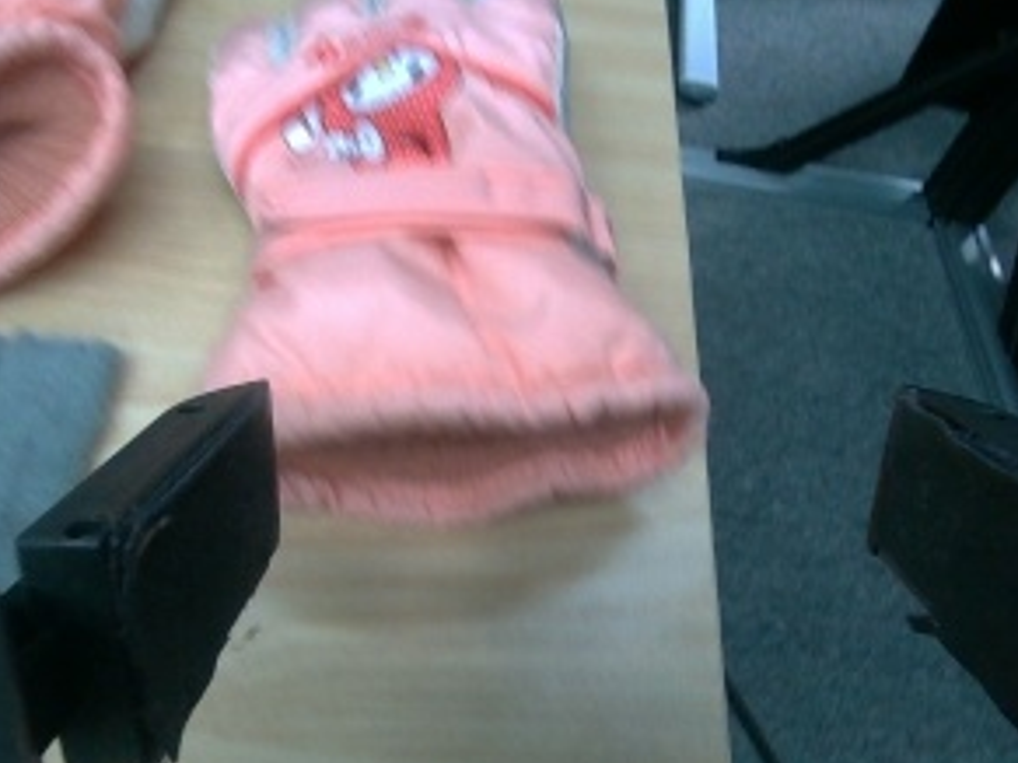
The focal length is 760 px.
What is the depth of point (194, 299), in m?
0.20
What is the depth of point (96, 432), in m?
0.17
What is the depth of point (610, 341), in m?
0.14
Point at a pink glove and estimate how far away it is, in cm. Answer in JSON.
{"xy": [481, 386], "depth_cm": 13.0}
